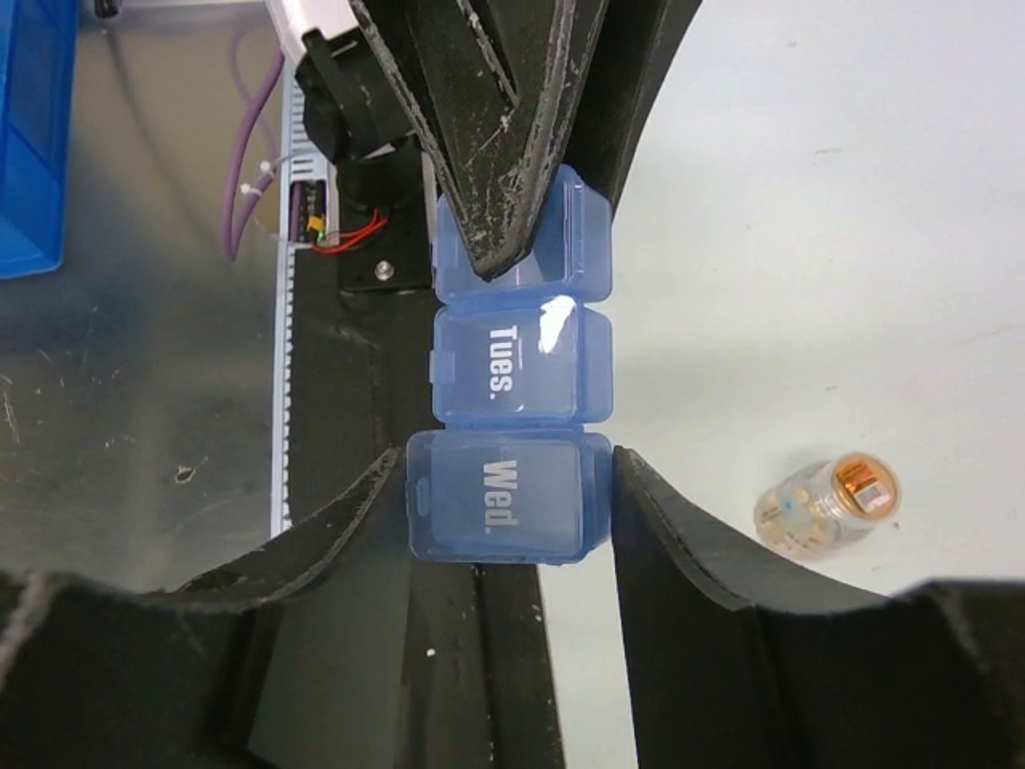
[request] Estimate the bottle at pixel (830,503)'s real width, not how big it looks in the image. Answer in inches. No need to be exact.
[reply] About 2 inches
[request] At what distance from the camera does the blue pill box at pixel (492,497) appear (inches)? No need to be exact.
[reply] About 5 inches
